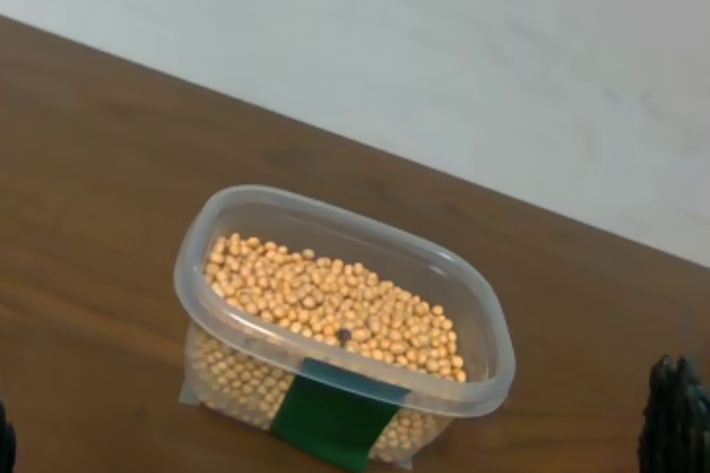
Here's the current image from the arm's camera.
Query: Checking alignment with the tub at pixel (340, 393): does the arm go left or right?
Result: Right.
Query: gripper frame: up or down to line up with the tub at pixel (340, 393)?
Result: Down.
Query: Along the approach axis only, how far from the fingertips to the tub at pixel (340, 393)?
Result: 6 in.
